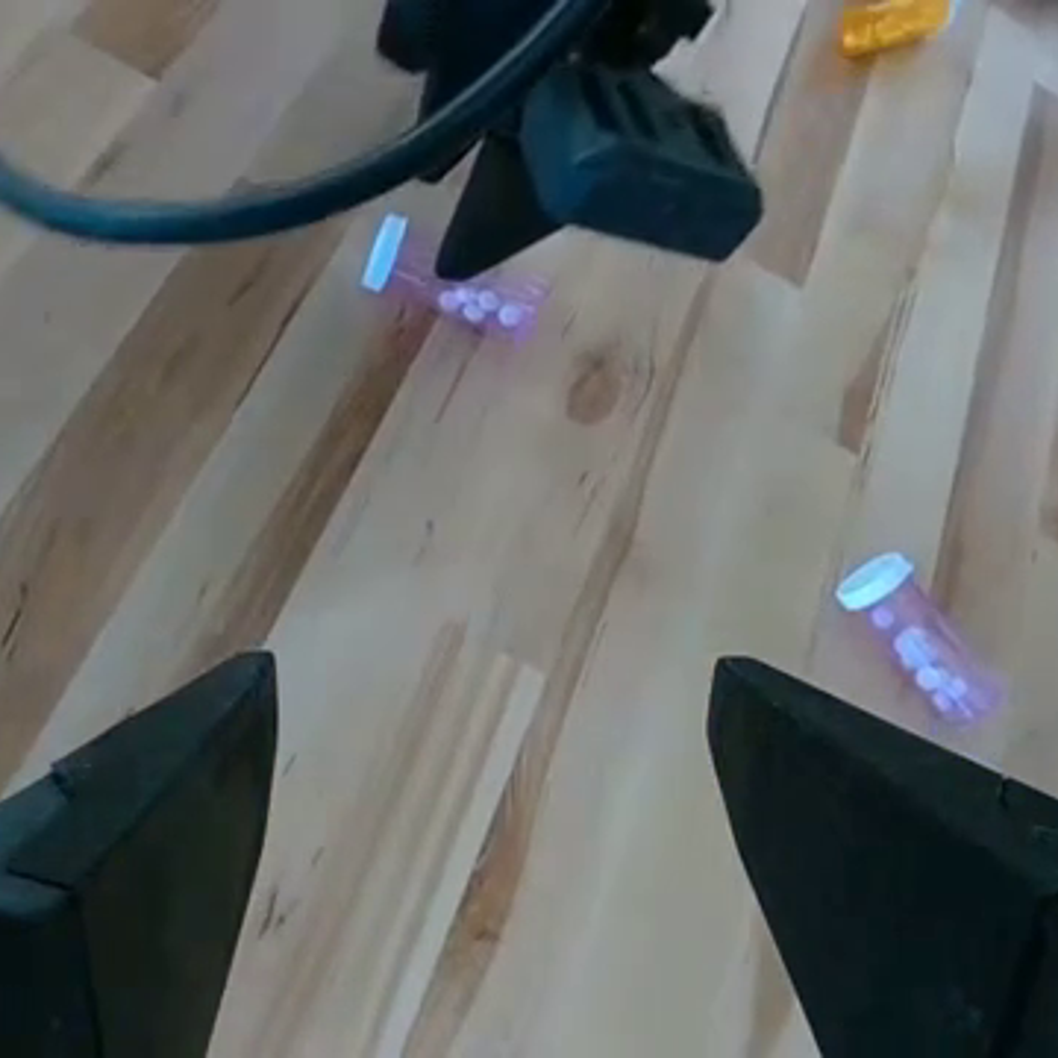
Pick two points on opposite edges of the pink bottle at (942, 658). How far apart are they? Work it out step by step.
Actual size ~ 7.2 cm
Edge pixels: (862, 567), (991, 712)
Apparent size = sqrt((991 - 862)**2 + (712 - 567)**2) = 194 px
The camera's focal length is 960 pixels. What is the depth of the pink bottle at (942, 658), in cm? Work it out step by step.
Distance = focal length * actual size / apparent size = 960 * 7.2 / 194 = 35.6 cm
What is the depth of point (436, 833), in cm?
28.9
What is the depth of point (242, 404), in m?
0.317
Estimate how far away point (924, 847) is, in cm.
7.1
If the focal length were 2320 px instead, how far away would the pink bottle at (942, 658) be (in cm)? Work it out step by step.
Distance = focal length * actual size / apparent size = 2320 * 7.2 / 194 = 86.1 cm
